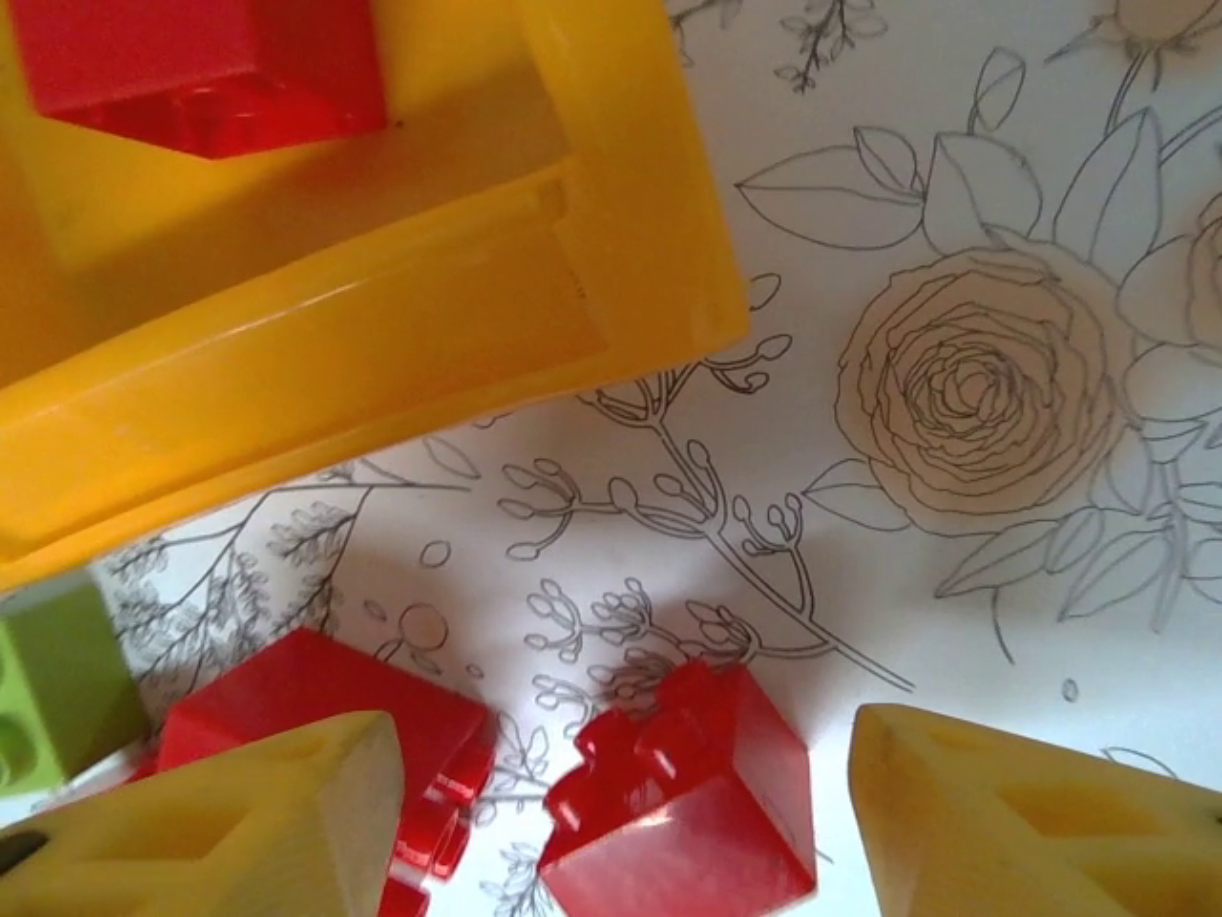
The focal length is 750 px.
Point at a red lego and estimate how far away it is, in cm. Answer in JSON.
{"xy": [680, 816], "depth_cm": 9.2}
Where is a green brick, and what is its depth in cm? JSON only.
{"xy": [69, 702], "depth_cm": 13.3}
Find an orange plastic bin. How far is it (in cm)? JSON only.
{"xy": [231, 325], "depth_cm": 7.9}
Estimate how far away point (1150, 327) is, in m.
0.10
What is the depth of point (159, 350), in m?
0.08
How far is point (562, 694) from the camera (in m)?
0.13
